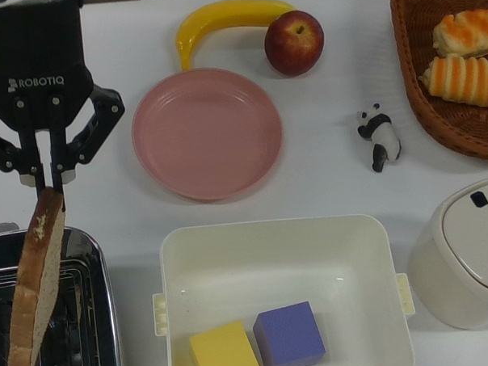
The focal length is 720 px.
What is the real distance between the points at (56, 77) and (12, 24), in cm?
6.0
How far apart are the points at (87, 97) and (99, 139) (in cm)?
3.6
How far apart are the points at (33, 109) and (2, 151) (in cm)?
4.2
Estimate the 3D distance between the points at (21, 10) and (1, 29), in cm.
2.4
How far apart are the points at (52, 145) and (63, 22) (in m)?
0.101
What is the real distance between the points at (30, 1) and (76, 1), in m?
0.036
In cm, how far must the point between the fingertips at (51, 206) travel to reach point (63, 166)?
4.6
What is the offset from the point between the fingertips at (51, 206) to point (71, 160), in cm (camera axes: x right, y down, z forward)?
2.1, -3.6, -2.6
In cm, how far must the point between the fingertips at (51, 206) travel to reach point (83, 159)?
5.8
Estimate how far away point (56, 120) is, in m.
0.538
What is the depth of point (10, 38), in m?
0.479
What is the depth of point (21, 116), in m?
0.527
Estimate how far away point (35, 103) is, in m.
0.533
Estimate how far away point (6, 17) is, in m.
0.471
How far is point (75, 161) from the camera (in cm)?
57.1
